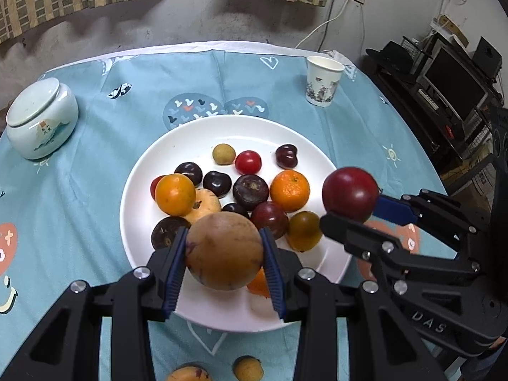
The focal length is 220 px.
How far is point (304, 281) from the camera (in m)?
0.07
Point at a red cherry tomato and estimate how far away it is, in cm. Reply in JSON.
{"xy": [248, 161], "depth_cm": 24.9}
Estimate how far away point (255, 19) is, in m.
0.79
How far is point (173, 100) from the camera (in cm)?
34.0
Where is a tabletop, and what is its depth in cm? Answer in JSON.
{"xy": [81, 171], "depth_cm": 25.0}
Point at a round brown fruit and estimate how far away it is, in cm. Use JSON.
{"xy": [224, 250], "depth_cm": 9.4}
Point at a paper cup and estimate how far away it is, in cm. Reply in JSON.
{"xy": [324, 81], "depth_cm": 32.6}
